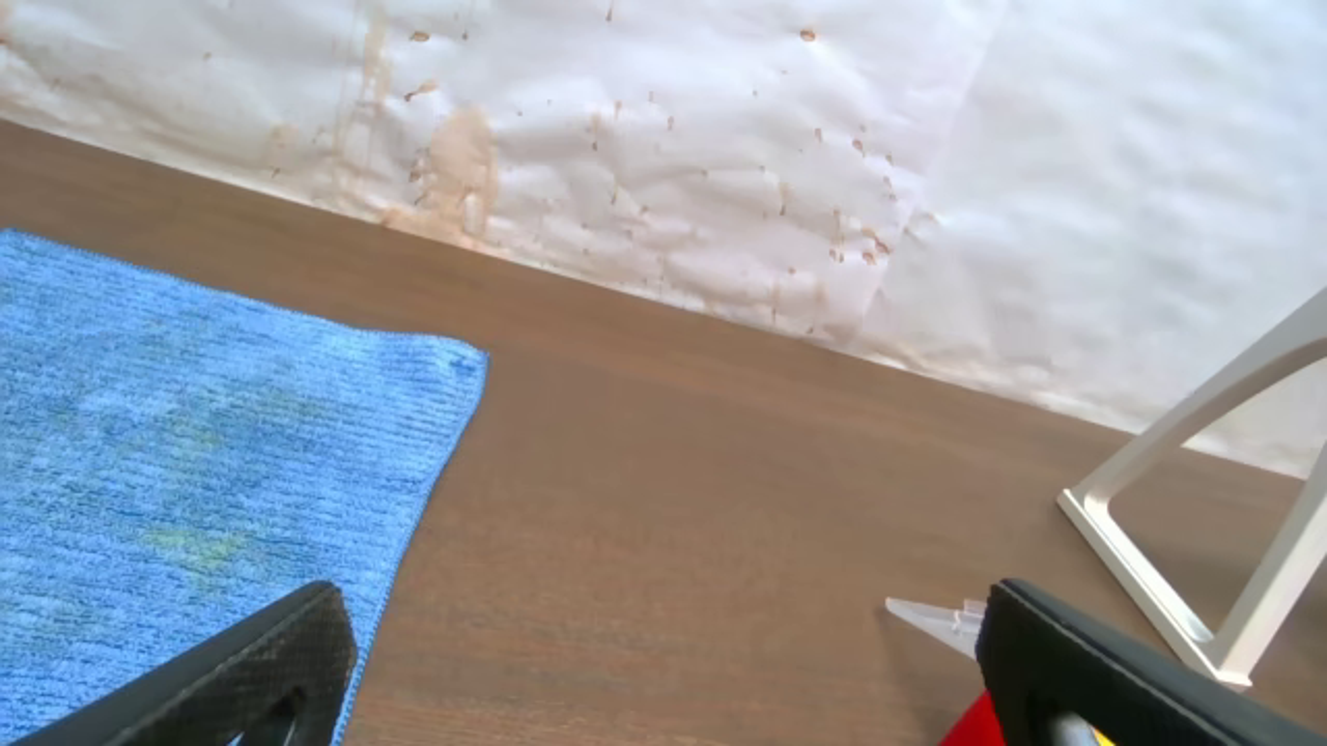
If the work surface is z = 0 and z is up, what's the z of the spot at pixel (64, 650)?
Measured up from the work surface, the spot at pixel (64, 650) is at 0 mm.
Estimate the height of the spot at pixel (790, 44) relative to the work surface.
The spot at pixel (790, 44) is 238 mm above the work surface.
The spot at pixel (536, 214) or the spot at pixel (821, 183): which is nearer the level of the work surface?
Of the spot at pixel (536, 214) and the spot at pixel (821, 183), the spot at pixel (536, 214) is lower.
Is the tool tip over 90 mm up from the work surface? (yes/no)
yes
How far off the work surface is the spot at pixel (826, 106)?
Measured up from the work surface, the spot at pixel (826, 106) is at 203 mm.
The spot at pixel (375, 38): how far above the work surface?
Relative to the work surface, the height of the spot at pixel (375, 38) is 145 mm.
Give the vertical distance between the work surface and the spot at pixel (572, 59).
Relative to the work surface, the height of the spot at pixel (572, 59) is 175 mm.
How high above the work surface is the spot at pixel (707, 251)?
The spot at pixel (707, 251) is 56 mm above the work surface.
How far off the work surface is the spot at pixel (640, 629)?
Measured up from the work surface, the spot at pixel (640, 629) is at 0 mm.
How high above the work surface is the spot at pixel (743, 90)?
Relative to the work surface, the height of the spot at pixel (743, 90) is 194 mm.
